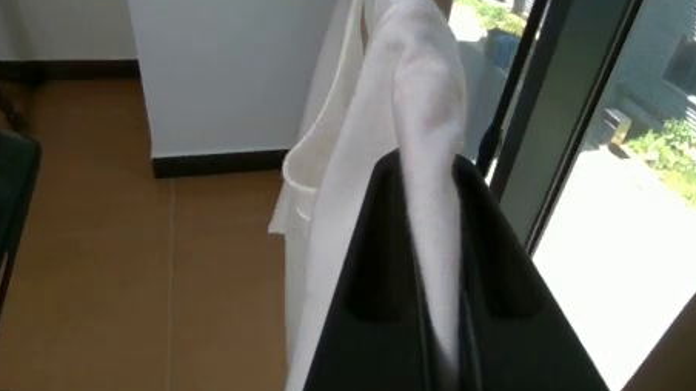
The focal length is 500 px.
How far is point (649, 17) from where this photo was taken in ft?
2.133

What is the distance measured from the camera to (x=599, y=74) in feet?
2.289

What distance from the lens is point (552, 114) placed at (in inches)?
28.76

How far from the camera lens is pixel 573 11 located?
648 mm

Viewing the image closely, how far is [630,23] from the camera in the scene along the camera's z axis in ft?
2.138

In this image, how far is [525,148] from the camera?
0.765 meters

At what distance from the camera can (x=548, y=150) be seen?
0.767 metres

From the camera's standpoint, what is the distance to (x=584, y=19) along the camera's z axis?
65.5 centimetres
